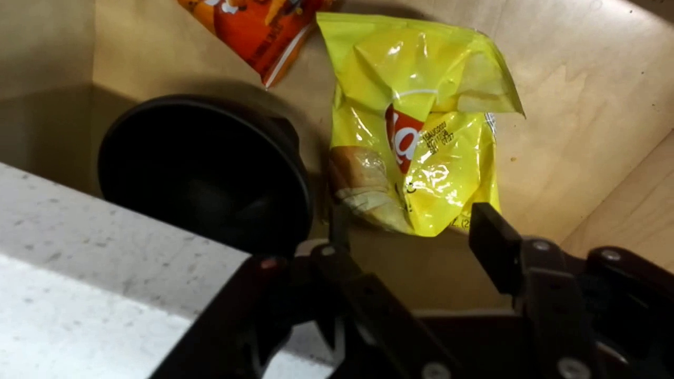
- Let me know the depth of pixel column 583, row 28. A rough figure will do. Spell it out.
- twenty-two centimetres
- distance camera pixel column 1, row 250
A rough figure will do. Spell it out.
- twelve centimetres
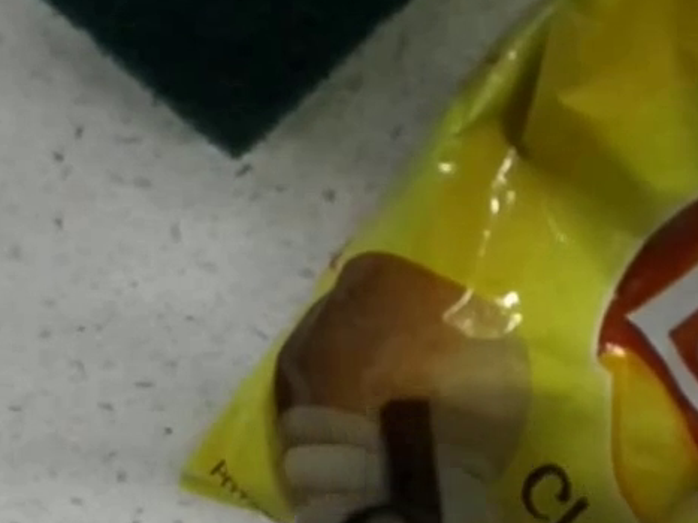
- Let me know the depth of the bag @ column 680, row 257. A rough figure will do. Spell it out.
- fourteen centimetres
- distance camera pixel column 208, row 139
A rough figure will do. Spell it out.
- seventeen centimetres
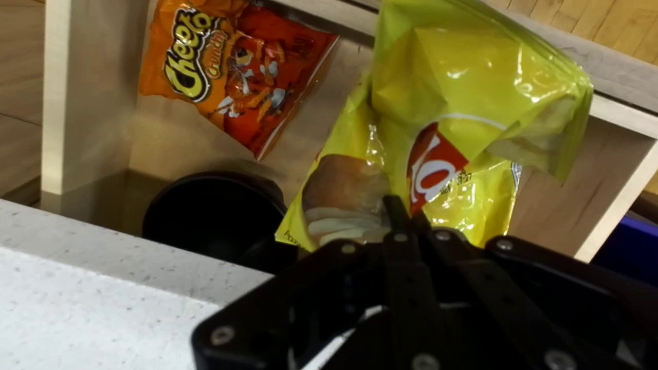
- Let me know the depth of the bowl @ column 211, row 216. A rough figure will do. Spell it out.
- twenty-nine centimetres
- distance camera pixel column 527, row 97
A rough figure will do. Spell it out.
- thirteen centimetres
